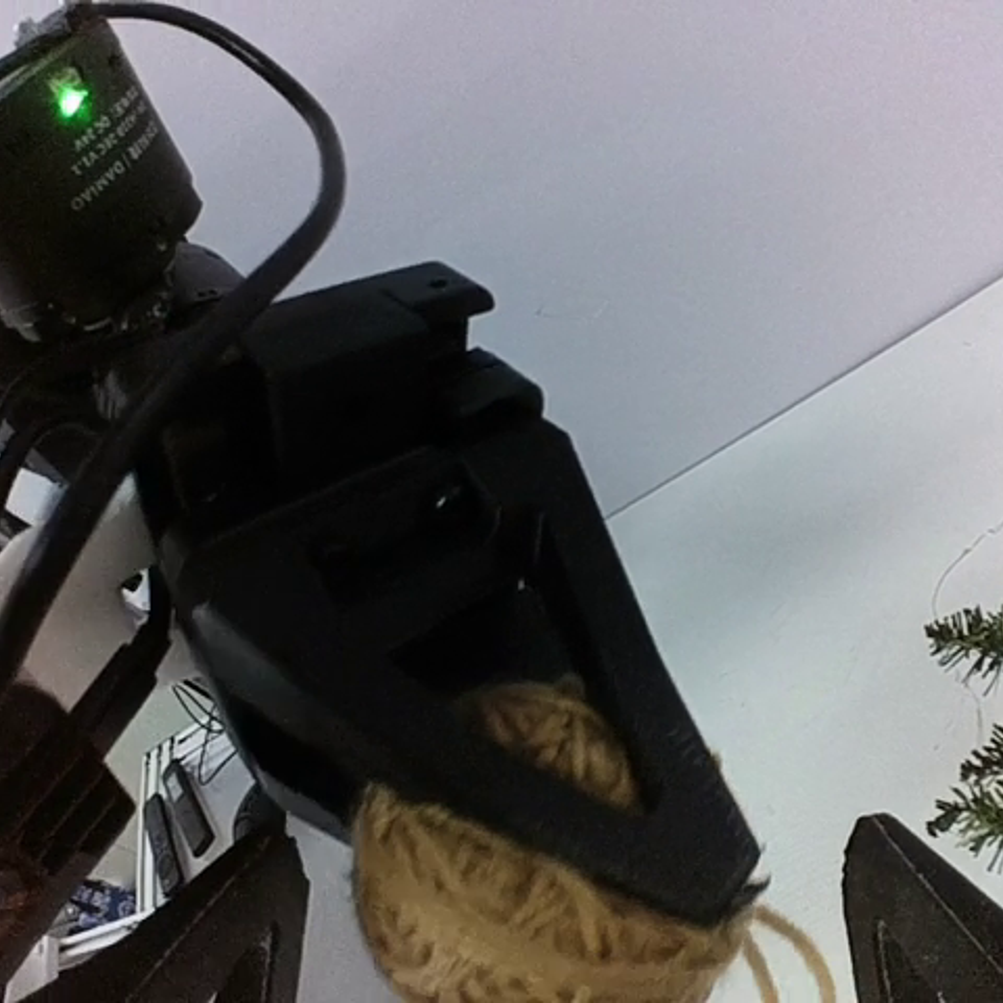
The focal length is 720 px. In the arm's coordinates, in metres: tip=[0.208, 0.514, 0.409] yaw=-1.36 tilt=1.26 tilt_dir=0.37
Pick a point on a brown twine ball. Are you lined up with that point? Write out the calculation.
Brown twine ball: pixel (475, 918)
Where the gripper would land if it went straight down: (574, 869)
Offset right in the image: about -0.001 m
Offset up in the image: about -0.011 m
Image right, in the arm's axes = (cos(yaw), sin(yaw)) = (cos(-1.36), sin(-1.36)) = (0.209, -0.978)
Image up, in the arm's axes = (-sin(yaw), cos(yaw)) = (0.978, 0.209)
Move = offset right * image right + offset up * image up = -0.001 * (0.209, -0.978) + (-0.011) * (0.978, 0.209) = (-0.011, -0.001) m
Target = tip + move = (0.208, 0.514) + (-0.011, -0.001) = (0.197, 0.513) m
Distance to move = sqrt((-0.011)^2 + (-0.001)^2) = 0.011 m
Lined up (within 0.02 m)? 0.011 < 0.02, so yes
